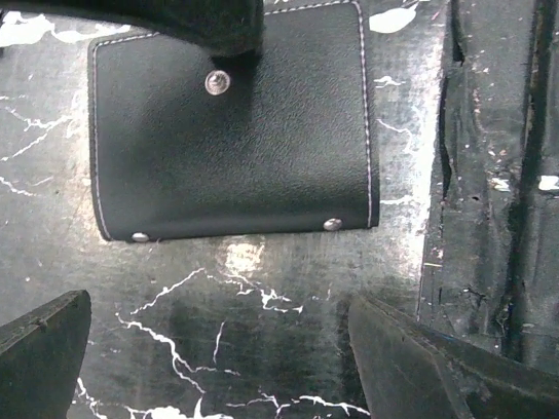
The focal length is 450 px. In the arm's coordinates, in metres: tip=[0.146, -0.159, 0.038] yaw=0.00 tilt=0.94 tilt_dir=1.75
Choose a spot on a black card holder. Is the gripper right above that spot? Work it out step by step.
Black card holder: at (243, 161)
Where the gripper would land: (233, 298)
Error right in the picture ≈ 0.008 m
Error up in the picture ≈ 0.049 m
Picture right, in the arm's axes = (cos(yaw), sin(yaw)) = (cos(0.00), sin(0.00)) = (1.000, 0.000)
Picture up, in the arm's axes = (-sin(yaw), cos(yaw)) = (0.000, 1.000)
Move = error right × picture right + error up × picture up = 0.008 × (1.000, 0.000) + 0.049 × (0.000, 1.000) = (0.008, 0.049) m
Target = tip + move = (0.146, -0.159) + (0.008, 0.049) = (0.154, -0.110) m
Length of the move = √(0.008² + 0.049²) = 0.050 m
Lined up (within 0.02 m)? 0.050 ≥ 0.02, so no
